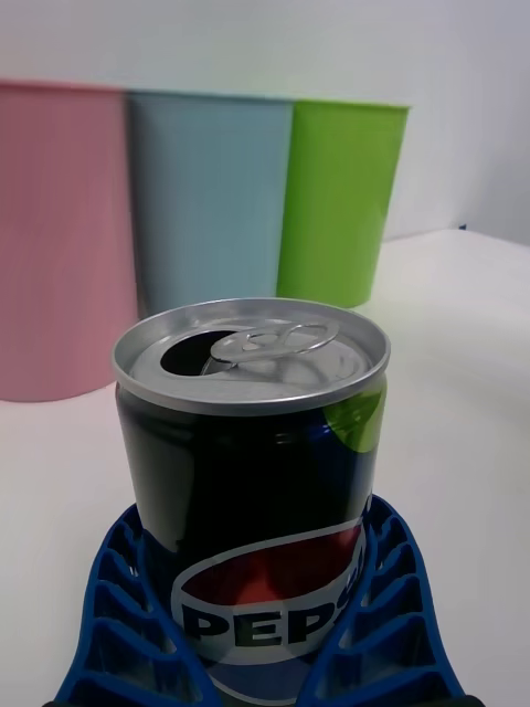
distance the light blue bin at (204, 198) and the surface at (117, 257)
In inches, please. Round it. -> It's about 4 inches.
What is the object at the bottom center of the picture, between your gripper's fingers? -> It is an opened Pepsi can.
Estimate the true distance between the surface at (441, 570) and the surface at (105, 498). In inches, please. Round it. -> Close to 8 inches.
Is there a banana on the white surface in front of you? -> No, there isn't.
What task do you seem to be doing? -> I seem to be holding an empty-looking drink can, perhaps to sort it into one of the colored bins.
